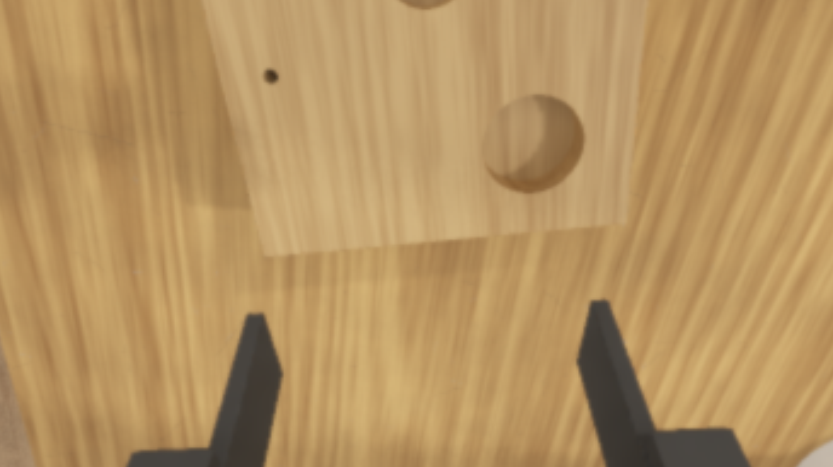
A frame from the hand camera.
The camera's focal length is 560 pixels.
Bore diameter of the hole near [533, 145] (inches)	1.6 inches
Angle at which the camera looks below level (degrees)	62°
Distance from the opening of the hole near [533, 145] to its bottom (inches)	0.5 inches
